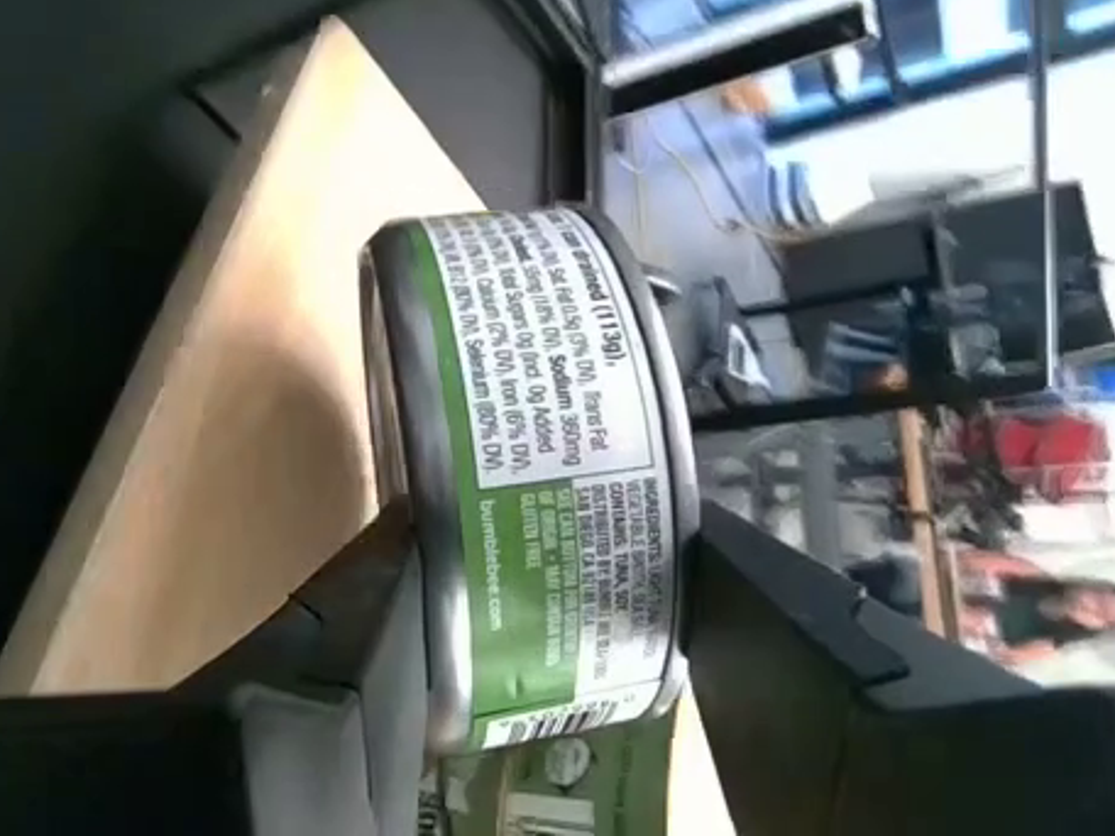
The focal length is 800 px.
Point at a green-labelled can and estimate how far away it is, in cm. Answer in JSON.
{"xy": [534, 446], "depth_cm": 9.0}
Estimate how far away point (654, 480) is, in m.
0.09
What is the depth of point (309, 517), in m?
0.17
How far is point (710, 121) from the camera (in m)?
3.80
